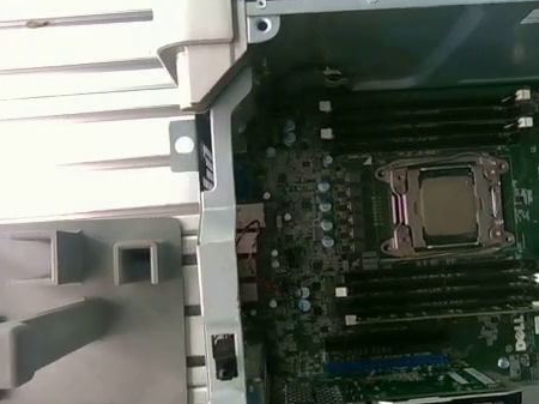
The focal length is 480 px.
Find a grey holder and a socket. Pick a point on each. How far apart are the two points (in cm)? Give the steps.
Grey holder: pixel (23, 291), depth ≈ 36.3 cm
Socket: pixel (443, 204), depth ≈ 35.4 cm
Difference in the image plane ≈ 32.7 cm
Depth difference = 36.3 − 35.4 = 0.9 cm
Straight-line distance = √(difference in the image plane² + depth difference²) = √(32.7² + 0.9²) = 32.7 cm
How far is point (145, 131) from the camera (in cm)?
37.7
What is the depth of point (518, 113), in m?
0.35
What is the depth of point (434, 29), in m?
0.26
